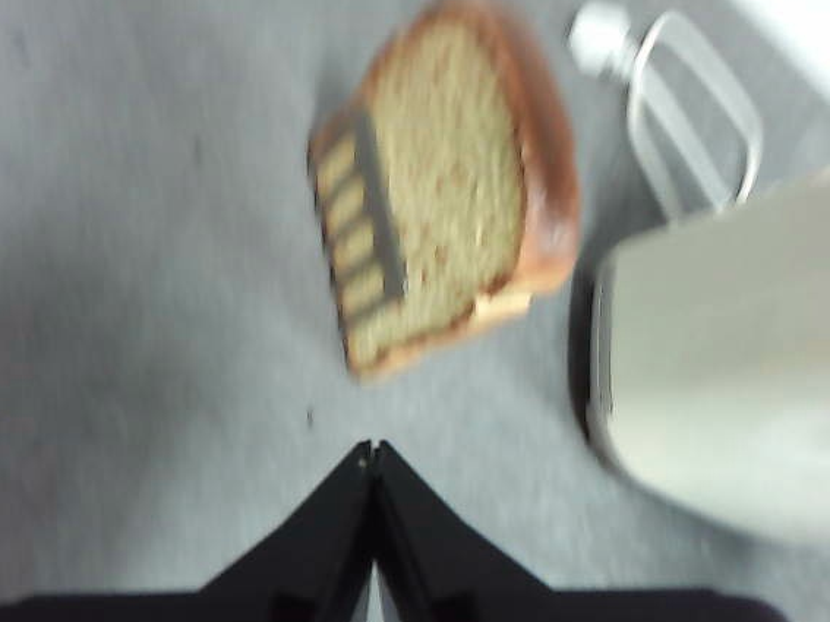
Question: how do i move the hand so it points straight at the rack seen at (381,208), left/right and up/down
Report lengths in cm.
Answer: right 0.4, then up 2.4

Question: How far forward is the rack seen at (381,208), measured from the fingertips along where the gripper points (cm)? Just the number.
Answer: 14.9

